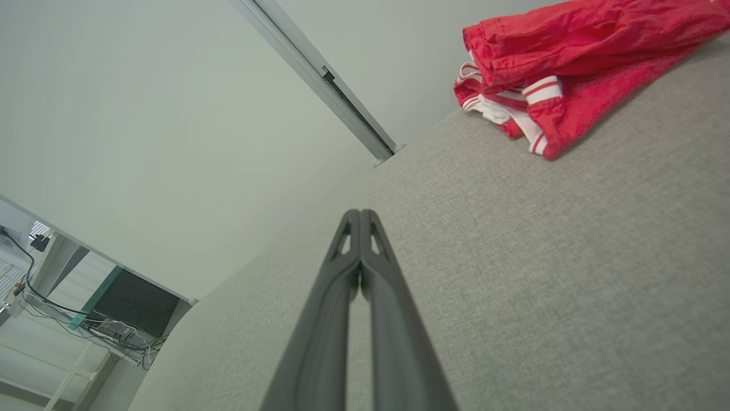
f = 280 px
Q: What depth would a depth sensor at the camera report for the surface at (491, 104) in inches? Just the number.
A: 11.3
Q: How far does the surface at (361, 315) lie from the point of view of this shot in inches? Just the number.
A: 9.2
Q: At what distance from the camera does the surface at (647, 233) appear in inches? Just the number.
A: 5.6
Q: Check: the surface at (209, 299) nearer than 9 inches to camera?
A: No.
